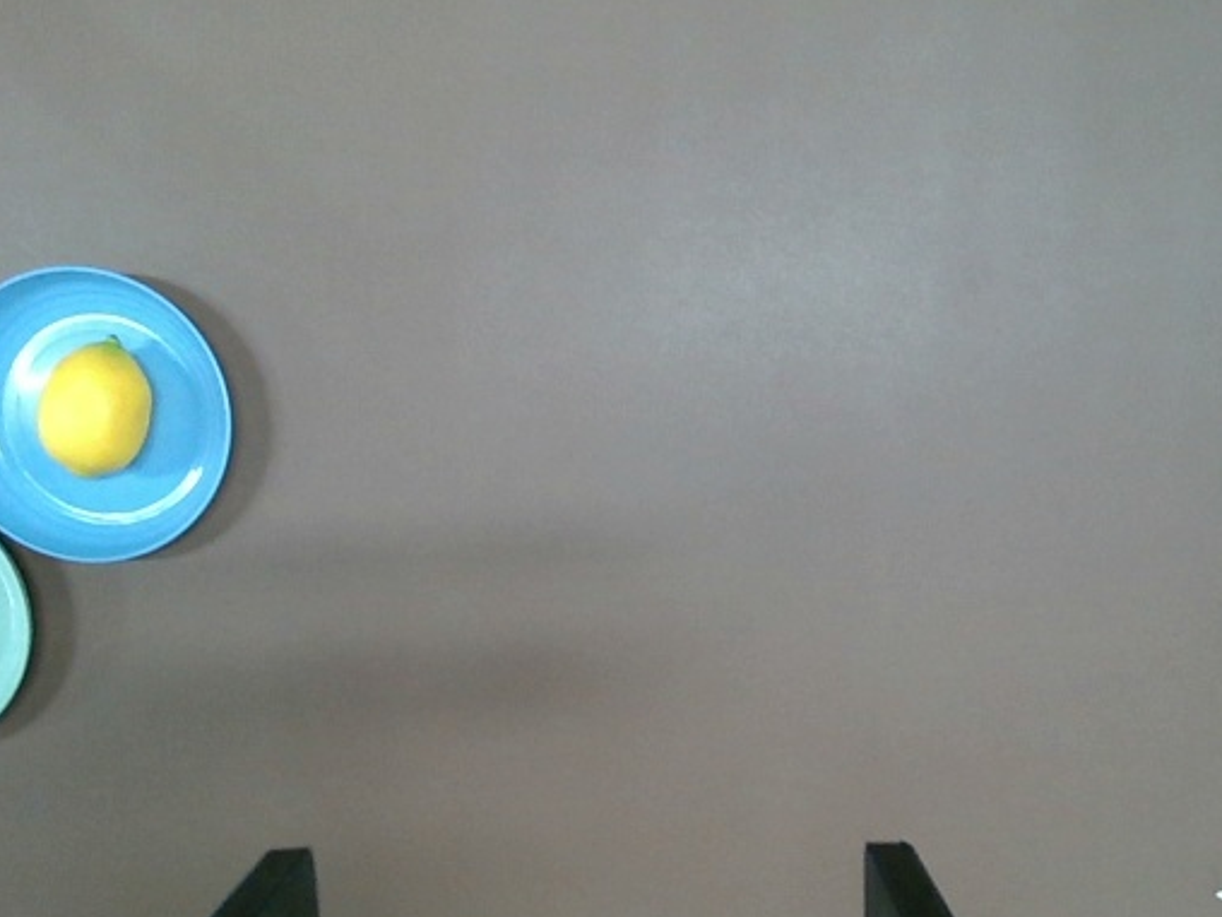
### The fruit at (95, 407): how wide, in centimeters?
Looks like 8.1 cm.

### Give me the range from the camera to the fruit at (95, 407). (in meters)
The fruit at (95, 407) sits about 0.594 m away.

